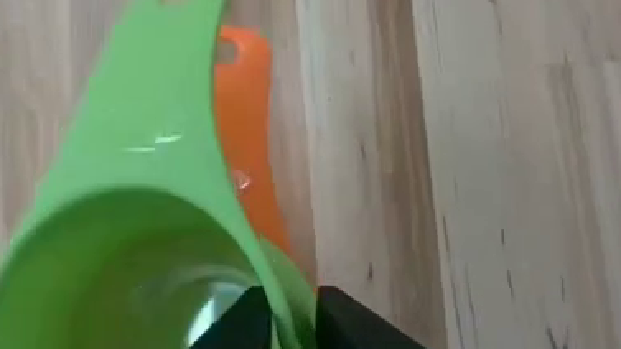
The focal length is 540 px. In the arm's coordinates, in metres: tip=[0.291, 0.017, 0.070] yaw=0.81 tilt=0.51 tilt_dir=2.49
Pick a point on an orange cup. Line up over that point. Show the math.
Orange cup: pixel (251, 150)
Going straight down, the gripper lands at: (299, 312)
Offset right in the picture ~ -0.016 m
Offset up in the picture ~ 0.057 m
Picture right, in the arm's axes = (cos(yaw), sin(yaw)) = (cos(0.81), sin(0.81)) = (0.689, 0.724)
Picture up, in the arm's axes = (-sin(yaw), cos(yaw)) = (-0.724, 0.689)
Move = offset right * picture right + offset up * picture up = -0.016 * (0.689, 0.724) + 0.057 * (-0.724, 0.689) = (-0.052, 0.028) m
New position = tip + move = (0.291, 0.017) + (-0.052, 0.028) = (0.239, 0.045) m
Length of the move = sqrt((-0.052)**2 + 0.028**2) = 0.059 m
Lined up already (within 0.02 m)? 0.059 >= 0.02, so no
